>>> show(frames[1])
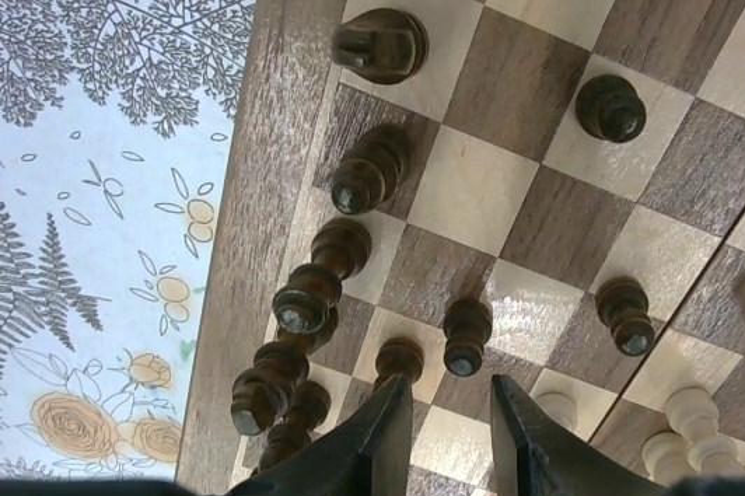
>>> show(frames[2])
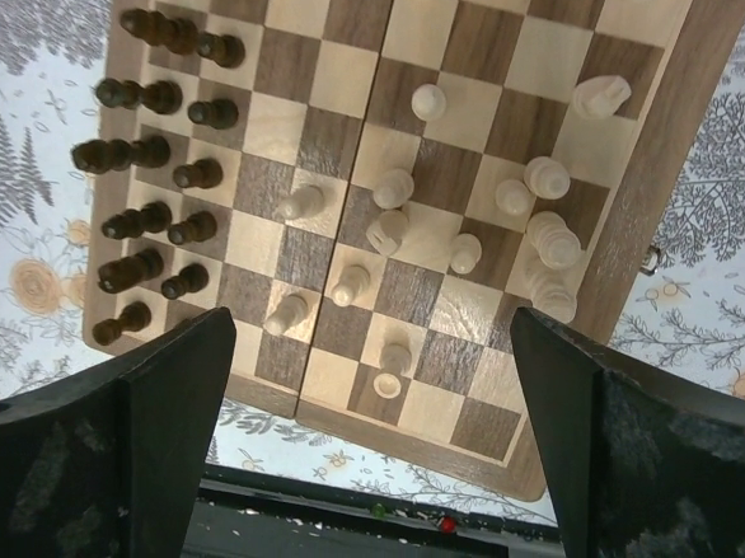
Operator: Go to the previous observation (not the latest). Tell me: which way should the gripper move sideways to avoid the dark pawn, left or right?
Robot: Left.
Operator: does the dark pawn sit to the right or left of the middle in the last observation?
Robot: Left.
